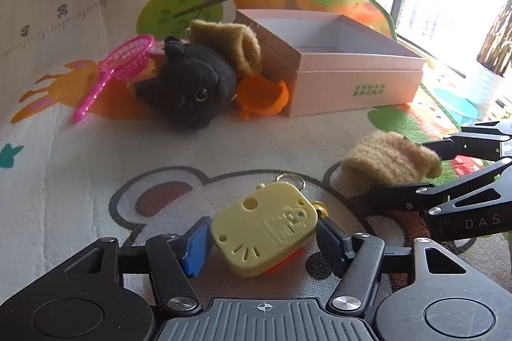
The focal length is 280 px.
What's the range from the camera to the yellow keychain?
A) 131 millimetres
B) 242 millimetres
A
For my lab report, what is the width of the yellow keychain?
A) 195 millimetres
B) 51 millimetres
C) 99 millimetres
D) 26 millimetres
B
